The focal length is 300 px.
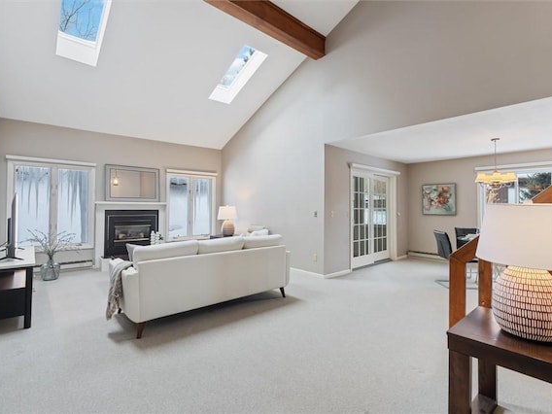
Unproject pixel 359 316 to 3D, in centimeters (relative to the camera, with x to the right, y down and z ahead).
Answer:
(91, 120, 324)

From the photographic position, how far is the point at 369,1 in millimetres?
4434

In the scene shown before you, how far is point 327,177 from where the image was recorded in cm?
505

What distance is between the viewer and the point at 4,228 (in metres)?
5.11

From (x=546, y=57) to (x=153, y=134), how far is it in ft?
20.8

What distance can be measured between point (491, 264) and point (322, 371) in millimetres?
1422

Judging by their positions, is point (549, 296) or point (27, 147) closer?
point (549, 296)

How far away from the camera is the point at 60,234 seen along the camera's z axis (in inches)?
219

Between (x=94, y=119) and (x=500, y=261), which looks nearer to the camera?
(x=500, y=261)

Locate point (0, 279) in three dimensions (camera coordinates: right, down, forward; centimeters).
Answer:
(-308, 81, 343)

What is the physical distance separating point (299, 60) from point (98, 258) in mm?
5320

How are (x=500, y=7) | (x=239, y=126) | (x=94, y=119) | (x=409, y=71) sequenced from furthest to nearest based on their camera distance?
(x=239, y=126), (x=94, y=119), (x=409, y=71), (x=500, y=7)

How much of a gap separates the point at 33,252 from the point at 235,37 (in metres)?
4.13

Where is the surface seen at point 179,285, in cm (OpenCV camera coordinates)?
(-97, 78, 302)

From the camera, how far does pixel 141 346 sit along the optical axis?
260 centimetres

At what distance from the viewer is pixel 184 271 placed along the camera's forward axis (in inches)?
120

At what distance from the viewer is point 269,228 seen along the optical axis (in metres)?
6.04

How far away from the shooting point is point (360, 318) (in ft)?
10.4

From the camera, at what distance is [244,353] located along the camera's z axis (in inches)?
96.5

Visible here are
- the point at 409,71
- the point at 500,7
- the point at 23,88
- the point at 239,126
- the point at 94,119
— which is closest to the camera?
the point at 500,7

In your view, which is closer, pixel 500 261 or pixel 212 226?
pixel 500 261

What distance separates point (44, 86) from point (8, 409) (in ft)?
15.5

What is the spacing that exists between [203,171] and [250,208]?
160 cm
